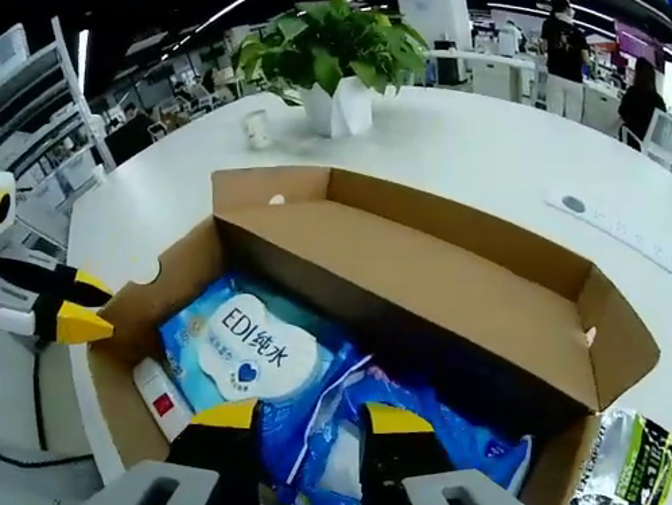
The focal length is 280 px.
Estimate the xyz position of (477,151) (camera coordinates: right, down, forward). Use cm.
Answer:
(25.0, -17.9, 43.6)

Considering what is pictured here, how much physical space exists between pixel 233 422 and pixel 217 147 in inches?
31.09

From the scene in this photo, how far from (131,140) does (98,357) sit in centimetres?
259.6

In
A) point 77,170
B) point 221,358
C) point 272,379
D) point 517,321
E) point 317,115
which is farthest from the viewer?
point 77,170

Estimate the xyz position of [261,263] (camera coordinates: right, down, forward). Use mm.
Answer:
(-55, 8, 207)

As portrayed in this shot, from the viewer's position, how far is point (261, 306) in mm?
214

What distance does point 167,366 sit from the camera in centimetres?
19.3

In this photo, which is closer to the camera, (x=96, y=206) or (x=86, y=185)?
(x=96, y=206)

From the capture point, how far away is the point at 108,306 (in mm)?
167

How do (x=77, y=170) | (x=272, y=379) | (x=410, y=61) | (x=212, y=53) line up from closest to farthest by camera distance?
(x=272, y=379) → (x=410, y=61) → (x=77, y=170) → (x=212, y=53)

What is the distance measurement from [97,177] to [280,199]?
1236 mm

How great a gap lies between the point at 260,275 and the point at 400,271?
11.2cm

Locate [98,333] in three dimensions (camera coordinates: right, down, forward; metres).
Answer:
(-0.170, 0.056, 0.147)

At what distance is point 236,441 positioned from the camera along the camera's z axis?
0.069 meters

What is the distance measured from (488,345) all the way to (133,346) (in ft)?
0.826

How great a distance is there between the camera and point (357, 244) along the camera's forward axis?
201mm

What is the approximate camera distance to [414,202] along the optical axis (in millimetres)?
270

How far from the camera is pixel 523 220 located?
0.951 feet

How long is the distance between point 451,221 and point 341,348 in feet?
0.522

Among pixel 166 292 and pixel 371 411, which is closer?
pixel 371 411

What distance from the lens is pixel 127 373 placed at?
17.1cm

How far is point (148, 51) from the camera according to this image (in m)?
3.965

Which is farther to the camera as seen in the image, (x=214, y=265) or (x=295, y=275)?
(x=214, y=265)
